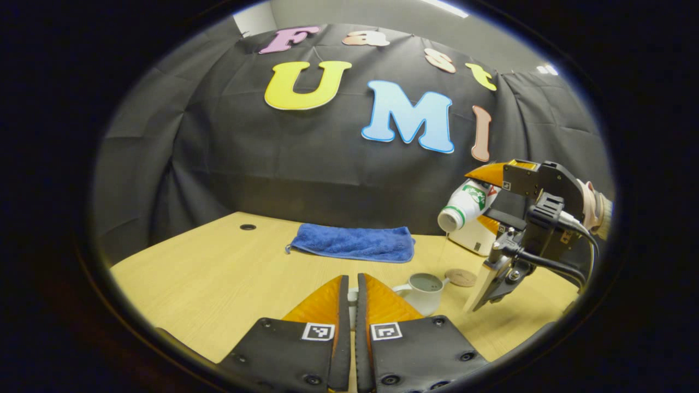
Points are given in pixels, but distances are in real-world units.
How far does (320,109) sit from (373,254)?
599 millimetres

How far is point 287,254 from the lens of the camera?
15.18 inches

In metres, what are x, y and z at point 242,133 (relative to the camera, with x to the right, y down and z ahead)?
(-0.413, -0.286, 0.524)

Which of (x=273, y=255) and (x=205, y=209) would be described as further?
(x=205, y=209)

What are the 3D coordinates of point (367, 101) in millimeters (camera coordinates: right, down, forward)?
(72, -438, 581)

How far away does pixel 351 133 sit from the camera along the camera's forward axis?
1.936ft

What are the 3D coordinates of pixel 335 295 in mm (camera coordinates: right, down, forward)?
(-10, 75, 102)

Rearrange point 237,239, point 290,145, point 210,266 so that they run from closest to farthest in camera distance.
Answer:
point 210,266 → point 237,239 → point 290,145

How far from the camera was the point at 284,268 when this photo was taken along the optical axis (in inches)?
12.52

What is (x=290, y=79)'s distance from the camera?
50.2 cm

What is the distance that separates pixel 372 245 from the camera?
0.452 metres

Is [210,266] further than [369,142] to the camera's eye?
No

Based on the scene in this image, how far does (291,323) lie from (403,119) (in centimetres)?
71.8

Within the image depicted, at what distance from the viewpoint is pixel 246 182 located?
0.579m

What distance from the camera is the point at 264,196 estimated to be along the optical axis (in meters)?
0.605

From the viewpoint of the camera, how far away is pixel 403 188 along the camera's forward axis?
61.2 cm

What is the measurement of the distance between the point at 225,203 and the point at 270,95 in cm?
53.1

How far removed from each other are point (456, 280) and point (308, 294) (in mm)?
323

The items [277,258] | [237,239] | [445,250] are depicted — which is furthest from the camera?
[445,250]

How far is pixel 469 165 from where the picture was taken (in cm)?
60.9

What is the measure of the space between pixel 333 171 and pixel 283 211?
0.840 ft

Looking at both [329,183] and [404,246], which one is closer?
[404,246]

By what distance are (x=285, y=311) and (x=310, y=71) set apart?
862mm
